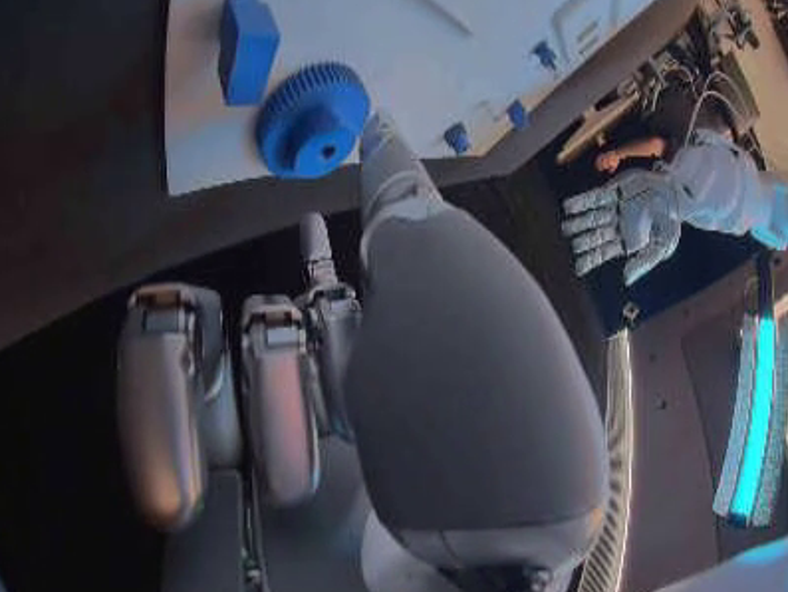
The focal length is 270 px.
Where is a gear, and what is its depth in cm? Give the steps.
Position in the image: (314, 118)
Edge pixels: (267, 167), (359, 76)
Apparent size = √((359 − 267)² + (167 − 76)²) = 129 px
Real size ≈ 5.7 cm
Distance = focal length × real size / apparent size = 270 × 5.7 / 129 = 11.9 cm
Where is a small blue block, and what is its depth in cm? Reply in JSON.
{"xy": [247, 44], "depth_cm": 5.4}
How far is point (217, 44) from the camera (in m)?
0.072
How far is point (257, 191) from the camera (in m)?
0.178
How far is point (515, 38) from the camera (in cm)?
15.9
